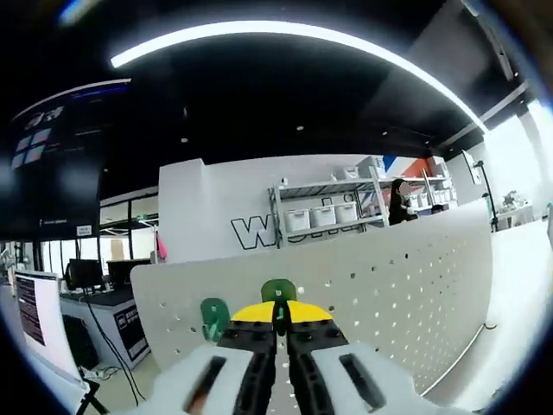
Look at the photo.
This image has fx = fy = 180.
For the point at (293, 62) versus the point at (292, 204), the deeper object is the point at (292, 204).
The point at (397, 163) sits 11 ft from the camera.
Measured from the camera, the point at (422, 210) is 9 ft away.
From where the picture was taken, the point at (369, 143) is about 10 ft away.
The distance of the point at (292, 204) from the point at (257, 201) is about 2 ft.
